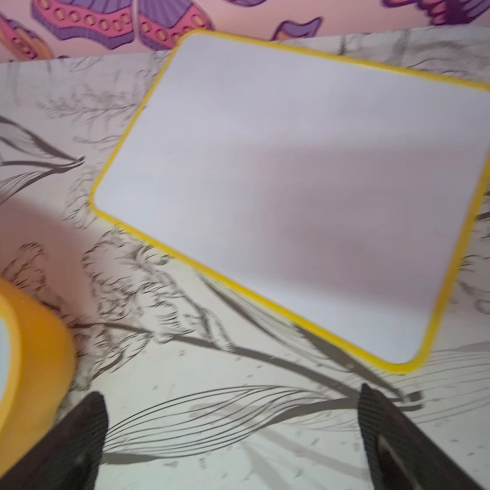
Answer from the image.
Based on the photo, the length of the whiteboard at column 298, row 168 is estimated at 29.7 centimetres.
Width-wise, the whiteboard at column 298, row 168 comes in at 21.2 centimetres.
